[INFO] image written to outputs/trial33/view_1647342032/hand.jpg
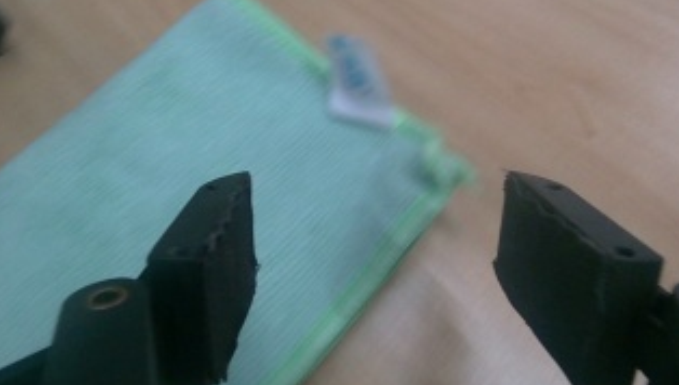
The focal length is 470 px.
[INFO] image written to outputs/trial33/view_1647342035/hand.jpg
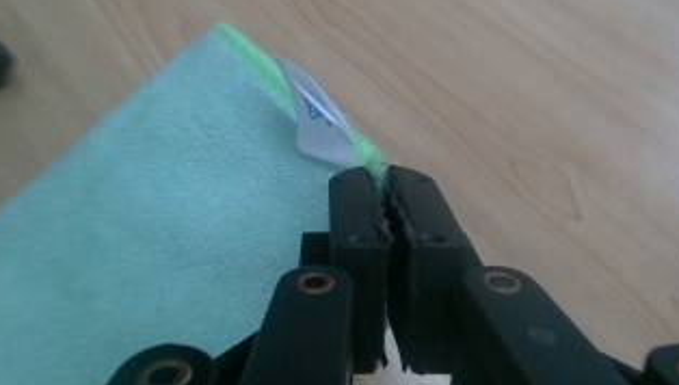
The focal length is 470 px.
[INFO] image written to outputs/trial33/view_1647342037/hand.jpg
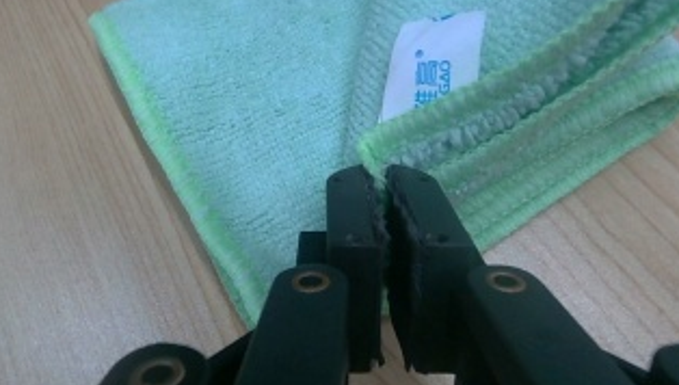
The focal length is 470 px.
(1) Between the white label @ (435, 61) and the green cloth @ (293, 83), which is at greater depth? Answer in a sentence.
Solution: The more distant is the green cloth.
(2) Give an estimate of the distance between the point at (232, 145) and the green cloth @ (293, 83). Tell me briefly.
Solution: Estimated: 2.4 cm.
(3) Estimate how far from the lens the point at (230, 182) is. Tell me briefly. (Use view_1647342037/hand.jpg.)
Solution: Roughly 12.4 cm.
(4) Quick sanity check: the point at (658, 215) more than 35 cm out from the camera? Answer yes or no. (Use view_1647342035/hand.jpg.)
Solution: no
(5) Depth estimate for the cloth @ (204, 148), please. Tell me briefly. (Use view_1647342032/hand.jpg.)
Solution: Around 16.8 cm.
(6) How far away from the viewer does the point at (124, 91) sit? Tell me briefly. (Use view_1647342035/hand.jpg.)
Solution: About 19.2 cm.
